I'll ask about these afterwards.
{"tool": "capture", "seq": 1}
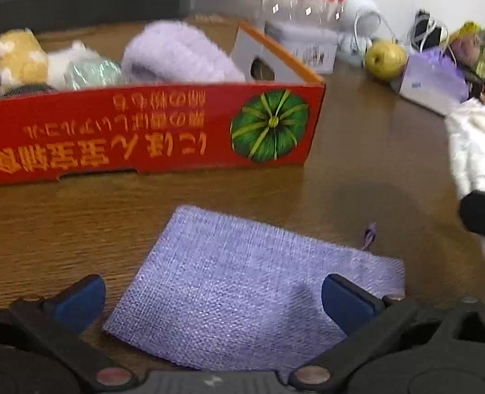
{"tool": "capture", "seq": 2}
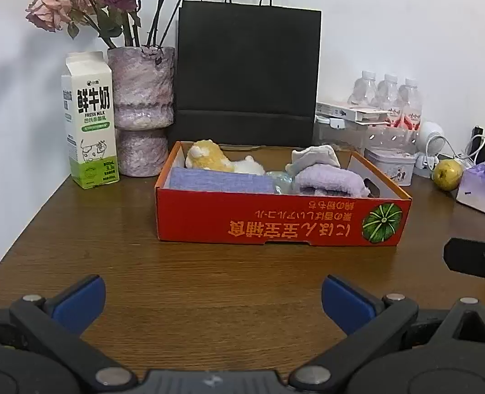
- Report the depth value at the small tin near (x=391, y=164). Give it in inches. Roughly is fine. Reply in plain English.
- Looks like 25 inches.
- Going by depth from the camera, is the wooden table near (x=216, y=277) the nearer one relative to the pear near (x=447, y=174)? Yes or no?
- yes
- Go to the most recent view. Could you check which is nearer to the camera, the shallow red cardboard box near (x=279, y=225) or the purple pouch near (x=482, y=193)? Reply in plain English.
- That's the shallow red cardboard box.
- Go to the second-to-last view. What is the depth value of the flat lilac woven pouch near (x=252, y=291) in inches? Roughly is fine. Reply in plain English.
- It's 7 inches away.
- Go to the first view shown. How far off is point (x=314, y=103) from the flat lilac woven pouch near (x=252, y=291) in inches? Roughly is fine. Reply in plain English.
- 5 inches or so.
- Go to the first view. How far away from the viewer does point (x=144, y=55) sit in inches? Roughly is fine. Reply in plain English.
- Roughly 9 inches from the viewpoint.
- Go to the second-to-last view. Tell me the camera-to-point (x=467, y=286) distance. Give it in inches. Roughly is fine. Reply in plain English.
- I'd estimate 7 inches.
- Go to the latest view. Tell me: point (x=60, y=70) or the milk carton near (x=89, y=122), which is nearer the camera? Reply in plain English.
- Pretty sure it's the milk carton near (x=89, y=122).
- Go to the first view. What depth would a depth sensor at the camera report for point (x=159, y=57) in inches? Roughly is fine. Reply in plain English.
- 8 inches from the camera.
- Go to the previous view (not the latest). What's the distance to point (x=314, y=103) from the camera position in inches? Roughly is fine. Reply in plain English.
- Roughly 9 inches from the viewpoint.
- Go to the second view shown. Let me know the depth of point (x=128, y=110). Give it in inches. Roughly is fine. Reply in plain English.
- 21 inches or so.
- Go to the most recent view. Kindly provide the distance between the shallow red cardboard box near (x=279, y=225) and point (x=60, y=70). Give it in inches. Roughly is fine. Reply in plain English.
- That's roughly 22 inches.
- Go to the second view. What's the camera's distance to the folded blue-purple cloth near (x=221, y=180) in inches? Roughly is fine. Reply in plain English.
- 18 inches, roughly.
